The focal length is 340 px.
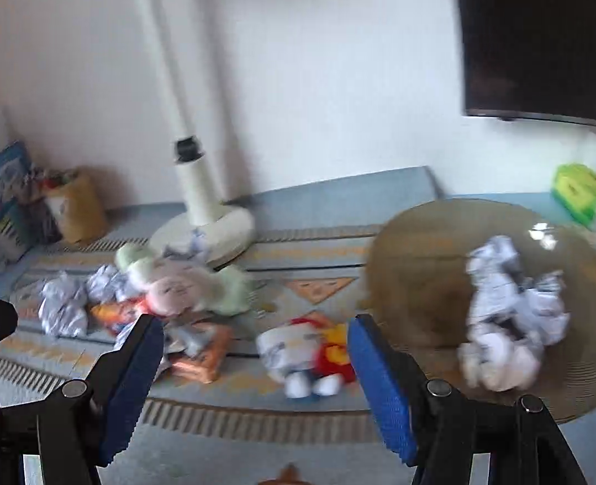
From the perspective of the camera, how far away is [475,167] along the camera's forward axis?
1.594 feet

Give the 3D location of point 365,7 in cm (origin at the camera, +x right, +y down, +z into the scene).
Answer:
(10.2, -31.0, 37.1)

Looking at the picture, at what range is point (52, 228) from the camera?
539mm

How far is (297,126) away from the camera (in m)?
0.481

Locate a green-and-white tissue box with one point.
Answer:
(592, 194)

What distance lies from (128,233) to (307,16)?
45.1cm

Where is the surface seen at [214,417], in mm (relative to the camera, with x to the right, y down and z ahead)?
(-67, 151, 258)

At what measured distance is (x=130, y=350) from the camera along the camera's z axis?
3.39 inches

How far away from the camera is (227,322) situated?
352 mm

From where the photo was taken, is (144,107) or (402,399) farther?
(144,107)

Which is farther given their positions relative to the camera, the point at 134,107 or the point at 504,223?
the point at 134,107

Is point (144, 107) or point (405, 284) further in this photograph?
point (144, 107)

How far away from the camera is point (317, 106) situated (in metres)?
0.462

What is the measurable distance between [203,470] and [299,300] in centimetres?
20.5

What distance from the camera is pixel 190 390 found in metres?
0.283

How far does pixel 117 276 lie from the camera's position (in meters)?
0.355

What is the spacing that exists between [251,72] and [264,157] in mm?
135

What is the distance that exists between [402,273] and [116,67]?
0.505 metres
